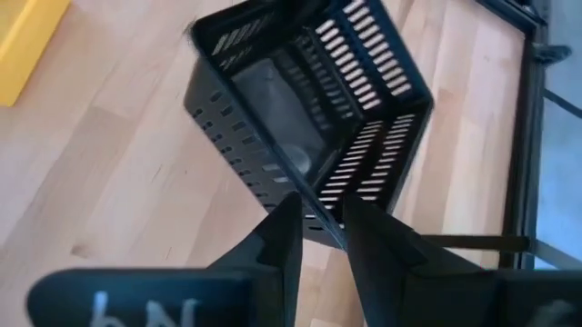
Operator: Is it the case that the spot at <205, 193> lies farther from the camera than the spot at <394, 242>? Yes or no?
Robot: Yes
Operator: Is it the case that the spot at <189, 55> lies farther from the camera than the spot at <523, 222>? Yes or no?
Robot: No
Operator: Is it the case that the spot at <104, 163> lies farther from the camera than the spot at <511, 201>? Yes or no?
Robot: No
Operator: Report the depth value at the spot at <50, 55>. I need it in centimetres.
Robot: 26.9 cm
